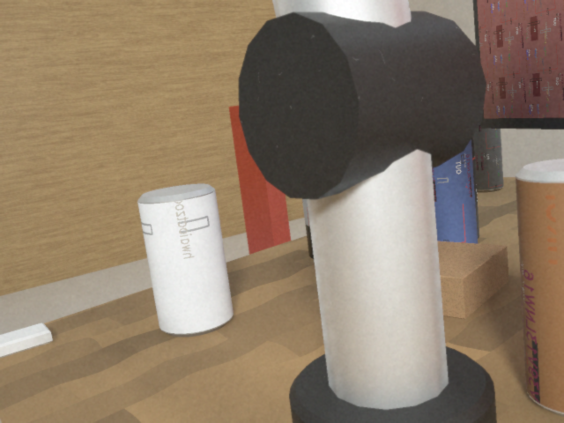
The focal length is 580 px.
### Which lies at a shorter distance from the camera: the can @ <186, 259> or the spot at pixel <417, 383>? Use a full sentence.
Of the can @ <186, 259> and the spot at pixel <417, 383>, nearest the camera position is the spot at pixel <417, 383>.

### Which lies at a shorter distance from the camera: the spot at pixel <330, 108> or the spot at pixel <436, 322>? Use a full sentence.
Of the spot at pixel <330, 108> and the spot at pixel <436, 322>, nearest the camera position is the spot at pixel <330, 108>.

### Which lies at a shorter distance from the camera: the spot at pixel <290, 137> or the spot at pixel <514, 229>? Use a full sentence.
Of the spot at pixel <290, 137> and the spot at pixel <514, 229>, nearest the camera position is the spot at pixel <290, 137>.

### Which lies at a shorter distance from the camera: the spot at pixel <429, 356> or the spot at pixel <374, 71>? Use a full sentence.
Of the spot at pixel <429, 356> and the spot at pixel <374, 71>, nearest the camera position is the spot at pixel <374, 71>.

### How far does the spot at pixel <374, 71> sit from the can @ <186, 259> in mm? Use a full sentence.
Measured in 3D, the distance from the can @ <186, 259> to the spot at pixel <374, 71> is 287mm.

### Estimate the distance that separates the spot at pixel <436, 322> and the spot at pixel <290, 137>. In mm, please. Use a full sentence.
Going straight from the spot at pixel <436, 322> to the spot at pixel <290, 137> covers 115mm.

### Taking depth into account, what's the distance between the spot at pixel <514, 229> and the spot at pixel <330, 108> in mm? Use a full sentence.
The spot at pixel <330, 108> lies at a distance from the spot at pixel <514, 229> of about 535mm.

